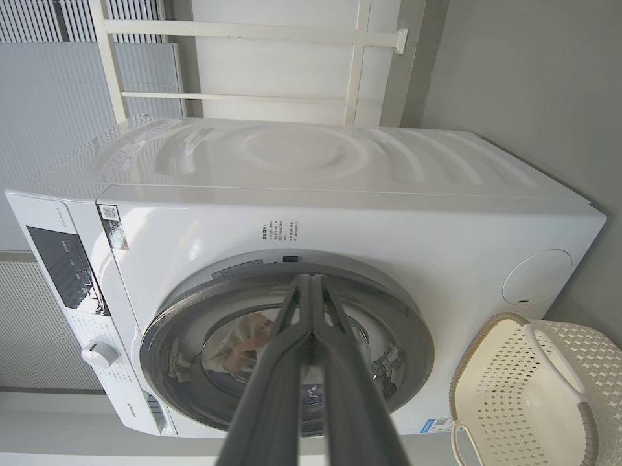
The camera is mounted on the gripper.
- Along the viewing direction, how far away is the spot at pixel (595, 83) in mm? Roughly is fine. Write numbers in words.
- Four hundred forty-four millimetres
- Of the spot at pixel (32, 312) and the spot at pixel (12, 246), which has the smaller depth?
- The spot at pixel (12, 246)
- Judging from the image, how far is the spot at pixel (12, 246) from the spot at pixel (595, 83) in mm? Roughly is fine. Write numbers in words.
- One thousand eight hundred sixty-four millimetres
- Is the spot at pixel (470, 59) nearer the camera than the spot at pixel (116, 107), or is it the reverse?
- The spot at pixel (470, 59)
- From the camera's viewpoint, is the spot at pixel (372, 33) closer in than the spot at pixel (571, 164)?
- No
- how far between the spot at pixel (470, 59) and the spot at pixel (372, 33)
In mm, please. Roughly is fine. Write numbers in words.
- Three hundred seventeen millimetres
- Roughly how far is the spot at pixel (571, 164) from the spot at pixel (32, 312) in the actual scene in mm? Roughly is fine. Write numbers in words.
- Two thousand thirty-nine millimetres
